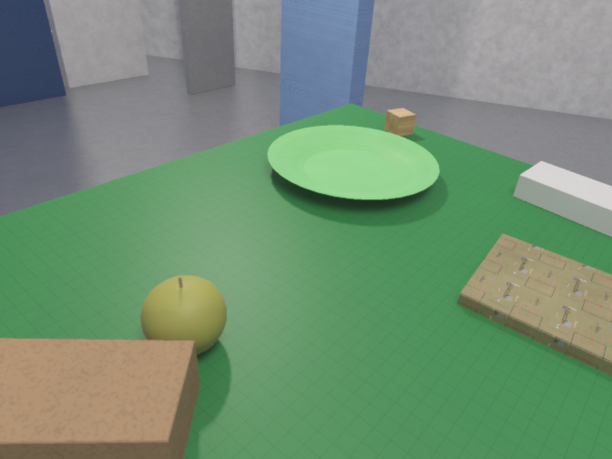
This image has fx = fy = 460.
Q1. For this image, determine the depth of the book seen at x=591, y=318. (in metres)
A1. The book seen at x=591, y=318 sits about 0.420 metres away.

Q2. From where the camera stands, is the spot at x=215, y=127 or the plate seen at x=353, y=162 closer?
A2. The plate seen at x=353, y=162, it seems.

Q3. Give the depth of the box seen at x=575, y=197 relative to the camera. (in metres)
A3. It's roughly 0.585 metres from the lens.

Q4. Could you figure out which of the spot at x=261, y=187 and the block seen at x=400, y=122 is farther away?
A4. The block seen at x=400, y=122 sits farther back.

Q5. Check if the spot at x=609, y=301 is closer to camera than the spot at x=131, y=344. Answer yes or no.
A5. no

Q6. Which one is more distant from the lens: the spot at x=0, y=151 or the spot at x=33, y=352?
A6. It's the spot at x=0, y=151.

Q7. Is the spot at x=94, y=408 at less than 0.14 metres from the camera? Answer yes or no.
A7. no

